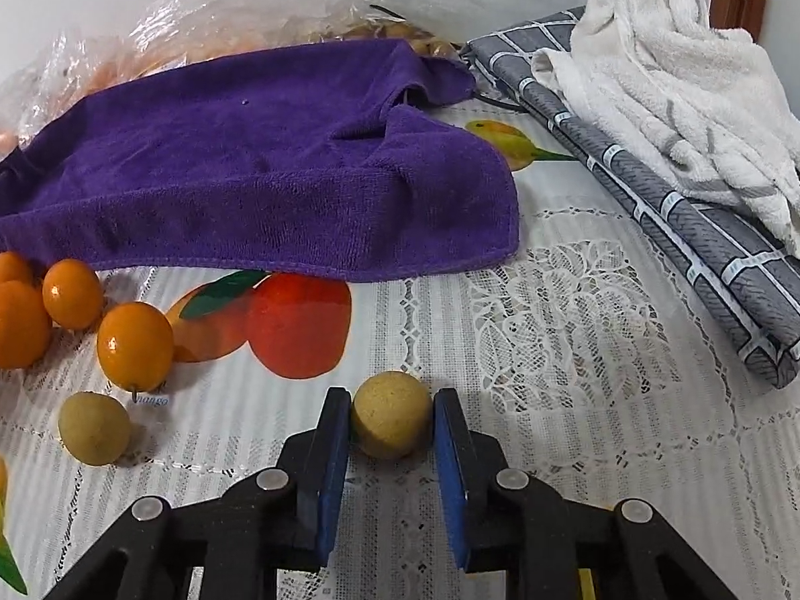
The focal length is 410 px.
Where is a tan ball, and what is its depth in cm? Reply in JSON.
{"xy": [392, 404], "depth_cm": 10.8}
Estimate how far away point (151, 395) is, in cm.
13.4
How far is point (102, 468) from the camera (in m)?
0.11
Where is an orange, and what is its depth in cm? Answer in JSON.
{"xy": [135, 341], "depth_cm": 12.2}
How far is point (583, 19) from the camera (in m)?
0.26
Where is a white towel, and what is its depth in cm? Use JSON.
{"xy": [690, 95], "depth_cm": 15.1}
